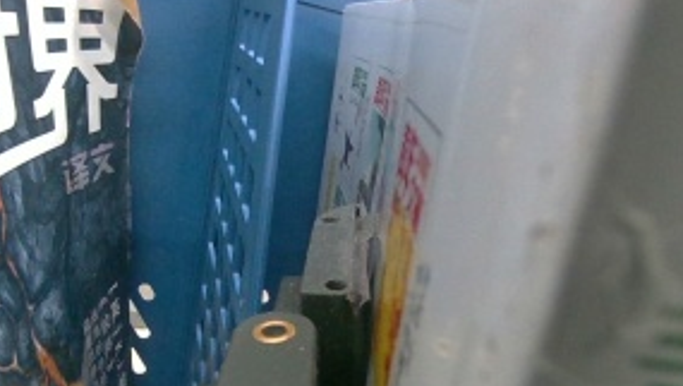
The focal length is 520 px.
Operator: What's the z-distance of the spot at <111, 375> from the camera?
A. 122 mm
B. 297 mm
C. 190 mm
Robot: C
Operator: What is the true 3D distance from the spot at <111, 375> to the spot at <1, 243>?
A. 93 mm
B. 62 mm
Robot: A
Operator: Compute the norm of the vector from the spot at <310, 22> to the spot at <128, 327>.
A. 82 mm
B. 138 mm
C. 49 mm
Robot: B
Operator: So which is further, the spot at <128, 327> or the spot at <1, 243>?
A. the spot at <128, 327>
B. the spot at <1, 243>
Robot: A
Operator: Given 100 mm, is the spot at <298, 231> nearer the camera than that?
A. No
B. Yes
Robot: A
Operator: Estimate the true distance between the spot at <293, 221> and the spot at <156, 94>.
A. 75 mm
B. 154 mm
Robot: A
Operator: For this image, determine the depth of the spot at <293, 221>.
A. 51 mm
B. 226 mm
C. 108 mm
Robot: B
